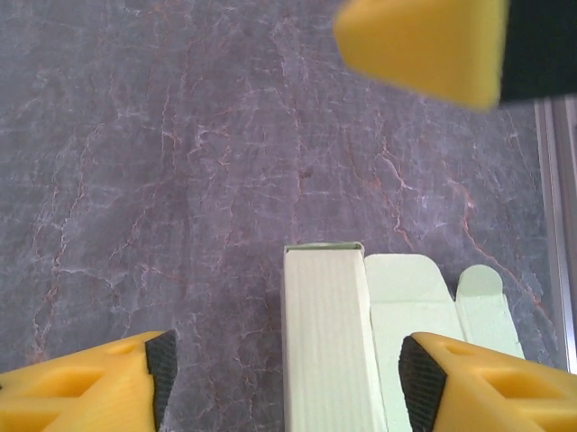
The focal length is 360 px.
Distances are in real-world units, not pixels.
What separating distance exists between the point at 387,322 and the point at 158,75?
1.005 ft

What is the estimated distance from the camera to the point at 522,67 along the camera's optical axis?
0.072 meters

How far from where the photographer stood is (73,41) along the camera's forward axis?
0.347 meters

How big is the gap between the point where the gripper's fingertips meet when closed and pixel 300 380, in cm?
6.3

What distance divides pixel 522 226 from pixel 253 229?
0.247 metres

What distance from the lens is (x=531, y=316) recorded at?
285 mm

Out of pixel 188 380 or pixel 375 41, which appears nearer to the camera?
pixel 375 41

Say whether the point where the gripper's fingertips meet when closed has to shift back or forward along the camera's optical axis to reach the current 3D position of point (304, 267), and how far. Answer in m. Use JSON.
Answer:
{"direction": "forward", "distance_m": 0.075}

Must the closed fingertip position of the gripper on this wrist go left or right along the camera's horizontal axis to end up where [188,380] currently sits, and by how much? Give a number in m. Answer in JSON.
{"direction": "left", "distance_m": 0.063}

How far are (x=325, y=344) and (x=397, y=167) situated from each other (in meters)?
0.226

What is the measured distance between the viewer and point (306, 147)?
0.331m

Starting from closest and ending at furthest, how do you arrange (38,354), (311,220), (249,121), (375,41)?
1. (375,41)
2. (38,354)
3. (311,220)
4. (249,121)

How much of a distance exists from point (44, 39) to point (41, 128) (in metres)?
0.112

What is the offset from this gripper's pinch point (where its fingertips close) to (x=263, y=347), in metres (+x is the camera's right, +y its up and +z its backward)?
(-0.015, -0.057, -0.153)

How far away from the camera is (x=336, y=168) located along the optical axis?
324mm

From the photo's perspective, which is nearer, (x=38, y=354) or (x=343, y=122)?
(x=38, y=354)

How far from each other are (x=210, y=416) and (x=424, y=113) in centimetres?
34.0

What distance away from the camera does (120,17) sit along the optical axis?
373 mm

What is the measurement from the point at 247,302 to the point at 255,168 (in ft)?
0.386

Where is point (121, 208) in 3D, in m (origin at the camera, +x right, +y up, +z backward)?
(-0.128, 0.007, -0.277)

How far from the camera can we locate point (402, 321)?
10.53 inches

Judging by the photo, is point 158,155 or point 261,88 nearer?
point 158,155

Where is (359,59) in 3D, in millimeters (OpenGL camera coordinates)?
(19, 39, -87)

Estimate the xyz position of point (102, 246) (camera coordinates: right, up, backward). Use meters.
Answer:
(-0.135, -0.022, -0.262)

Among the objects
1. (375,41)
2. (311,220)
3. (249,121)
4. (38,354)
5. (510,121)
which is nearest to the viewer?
(375,41)

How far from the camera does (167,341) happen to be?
9.0 cm

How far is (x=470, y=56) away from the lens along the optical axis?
71 mm
